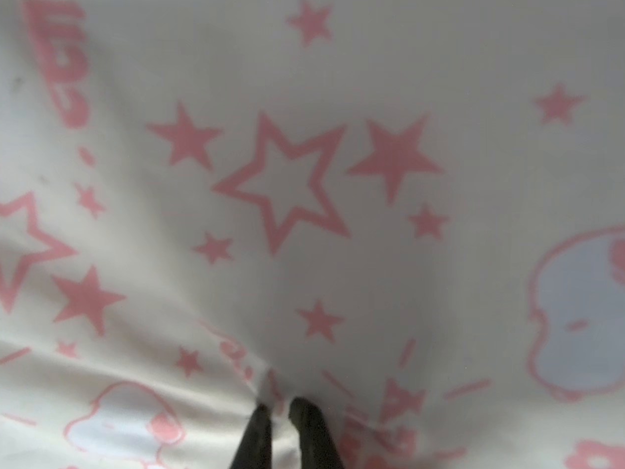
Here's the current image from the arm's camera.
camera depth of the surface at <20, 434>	9.9 cm
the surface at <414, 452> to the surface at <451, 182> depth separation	2.1 cm
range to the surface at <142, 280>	7.4 cm
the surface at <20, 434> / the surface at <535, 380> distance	14.5 cm
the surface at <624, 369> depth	6.9 cm
